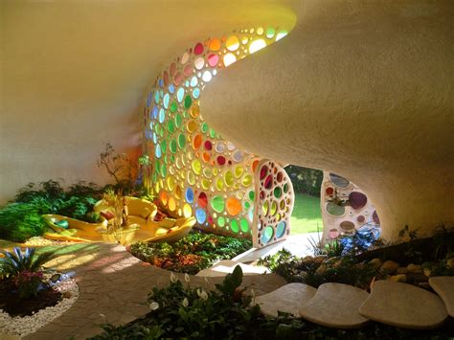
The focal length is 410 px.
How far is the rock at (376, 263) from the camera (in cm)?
367.4
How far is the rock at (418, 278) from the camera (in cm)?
327.9
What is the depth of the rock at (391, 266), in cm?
359.1
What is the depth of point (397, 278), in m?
3.232
